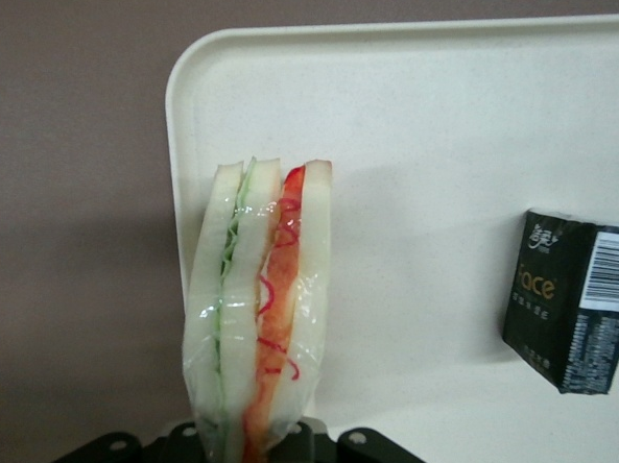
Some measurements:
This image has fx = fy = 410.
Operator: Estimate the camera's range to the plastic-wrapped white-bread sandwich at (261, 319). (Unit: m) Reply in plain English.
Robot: The plastic-wrapped white-bread sandwich at (261, 319) sits about 0.121m away.
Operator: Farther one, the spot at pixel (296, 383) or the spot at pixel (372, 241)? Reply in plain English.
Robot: I'd go with the spot at pixel (372, 241).
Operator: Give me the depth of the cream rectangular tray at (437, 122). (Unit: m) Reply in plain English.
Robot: 0.205m or so.
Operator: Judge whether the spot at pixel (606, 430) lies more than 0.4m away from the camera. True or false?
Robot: False.
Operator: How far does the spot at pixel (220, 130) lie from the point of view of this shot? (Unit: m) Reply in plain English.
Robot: The depth is 0.203m.
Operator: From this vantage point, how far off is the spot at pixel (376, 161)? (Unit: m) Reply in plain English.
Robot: I'd say 0.207m.
